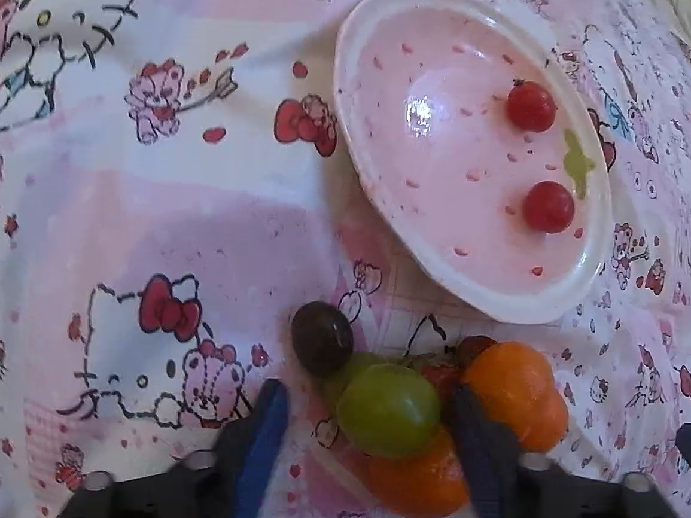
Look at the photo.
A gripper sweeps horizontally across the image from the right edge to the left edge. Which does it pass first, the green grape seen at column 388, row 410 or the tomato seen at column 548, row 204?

the tomato

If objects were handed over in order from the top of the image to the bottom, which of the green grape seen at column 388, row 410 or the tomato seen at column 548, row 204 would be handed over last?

the green grape

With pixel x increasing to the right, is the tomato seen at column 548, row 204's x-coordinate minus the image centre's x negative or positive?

positive

